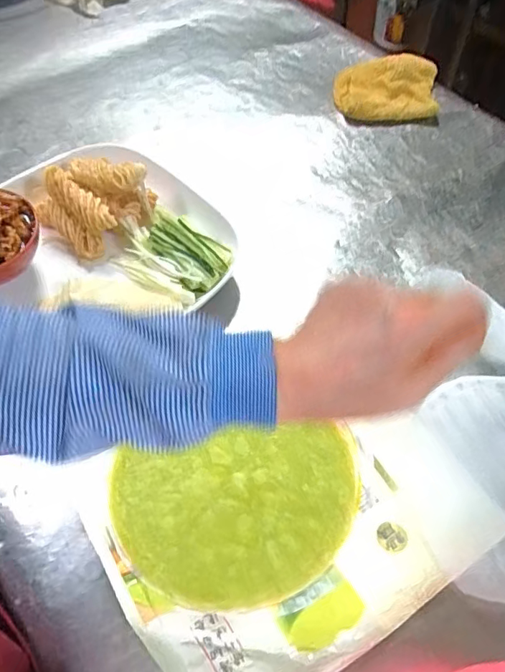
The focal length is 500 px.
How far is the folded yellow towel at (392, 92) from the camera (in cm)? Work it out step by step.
Edges: (332, 88), (433, 88)
Real span ≈ 14.1 cm
Span in the image = 433 - 332 = 101 px
Distance from the camera = focal length × real span / span in the image = 500 × 14.1 / 101 = 69.8 cm
